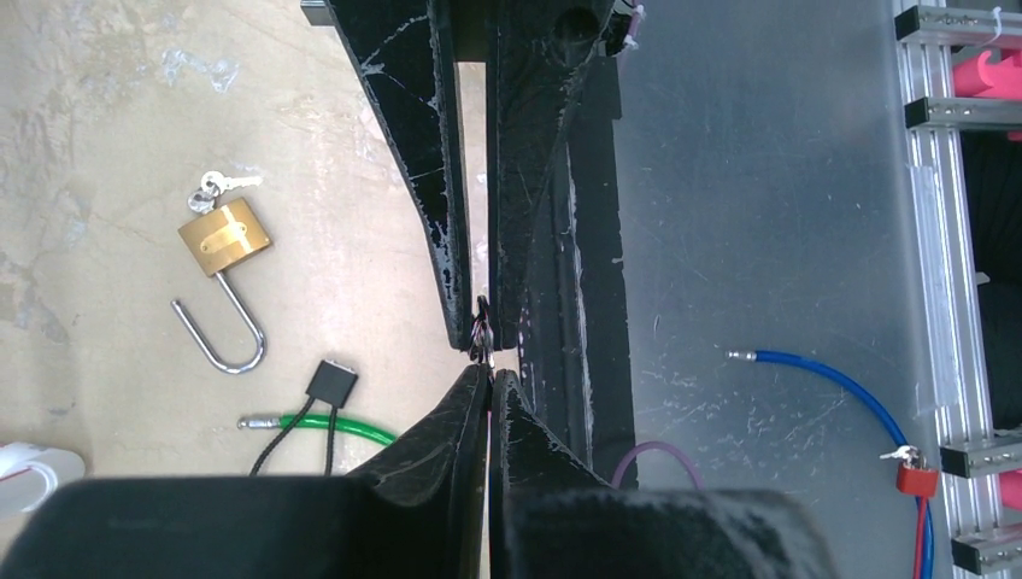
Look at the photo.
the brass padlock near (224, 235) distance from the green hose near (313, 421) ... 16.9 cm
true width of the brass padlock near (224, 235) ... 5.7 cm
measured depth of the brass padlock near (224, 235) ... 41.9 cm
